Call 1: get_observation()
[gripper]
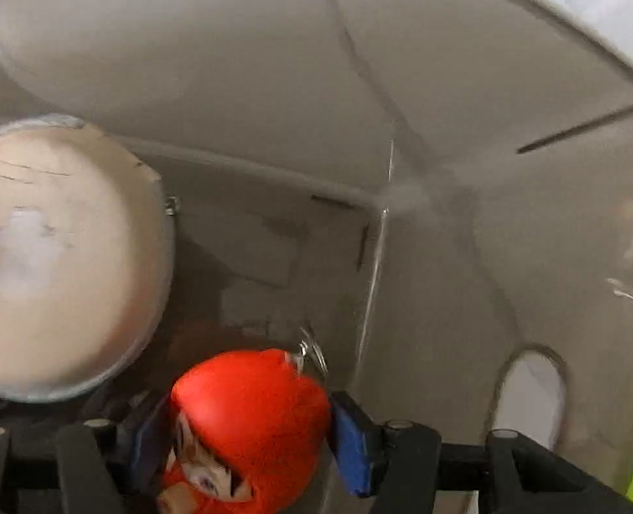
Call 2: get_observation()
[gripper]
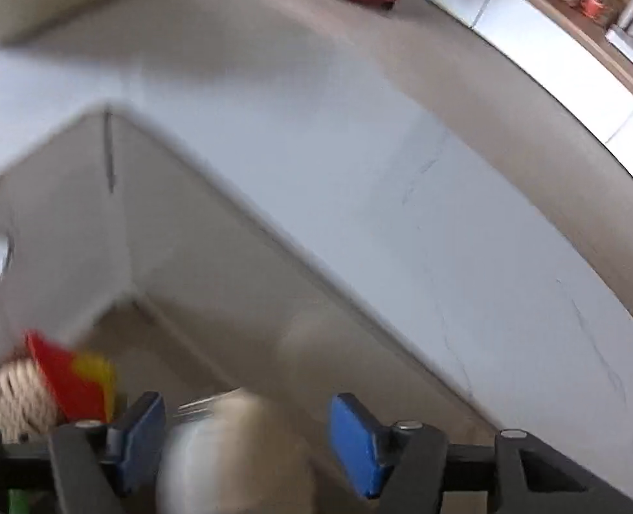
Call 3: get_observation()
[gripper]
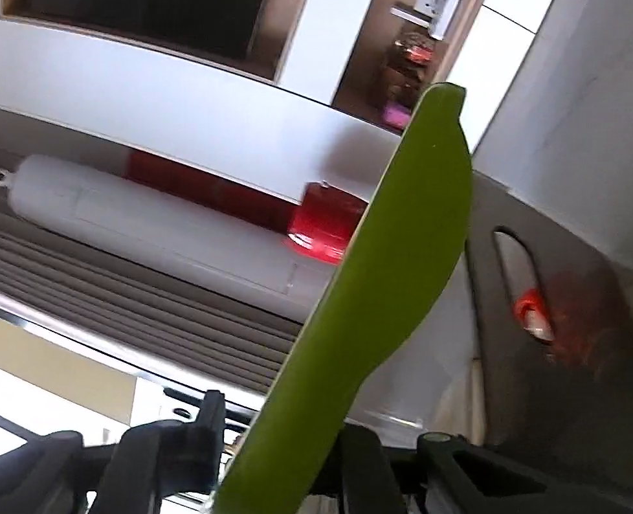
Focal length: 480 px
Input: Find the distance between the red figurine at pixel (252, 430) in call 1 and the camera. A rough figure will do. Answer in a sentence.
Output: The picture puts the red figurine at pixel (252, 430) in call 1 at a depth of 0.11 m.
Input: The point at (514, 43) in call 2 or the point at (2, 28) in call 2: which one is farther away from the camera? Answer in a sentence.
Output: Comparing how far the point at (514, 43) in call 2 and the point at (2, 28) in call 2 are from the camera, the farther is the point at (514, 43) in call 2.
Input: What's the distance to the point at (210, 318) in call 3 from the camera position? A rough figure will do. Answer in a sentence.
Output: The point at (210, 318) in call 3 is at a depth of 1.95 m.
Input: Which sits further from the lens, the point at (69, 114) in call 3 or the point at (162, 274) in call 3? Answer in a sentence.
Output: Depth comparison of the point at (162, 274) in call 3 and the point at (69, 114) in call 3: the farther is the point at (162, 274) in call 3.
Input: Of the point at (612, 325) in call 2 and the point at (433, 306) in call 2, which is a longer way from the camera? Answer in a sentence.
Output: From the camera's viewpoint, the farther of the point at (612, 325) in call 2 and the point at (433, 306) in call 2 is the point at (612, 325) in call 2.
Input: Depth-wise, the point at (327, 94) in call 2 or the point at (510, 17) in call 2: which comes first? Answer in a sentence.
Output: Looking at the point at (327, 94) in call 2 and the point at (510, 17) in call 2, what sits nearer the lens is the point at (327, 94) in call 2.
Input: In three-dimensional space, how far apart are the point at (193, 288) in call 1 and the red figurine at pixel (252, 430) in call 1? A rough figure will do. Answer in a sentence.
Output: The direct distance between the point at (193, 288) in call 1 and the red figurine at pixel (252, 430) in call 1 works out to 0.12 m.
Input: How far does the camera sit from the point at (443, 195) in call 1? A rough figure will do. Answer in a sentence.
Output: The range from the camera to the point at (443, 195) in call 1 is 0.26 m.
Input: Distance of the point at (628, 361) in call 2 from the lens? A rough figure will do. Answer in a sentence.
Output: The point at (628, 361) in call 2 lies at roughly 0.36 m from the camera.
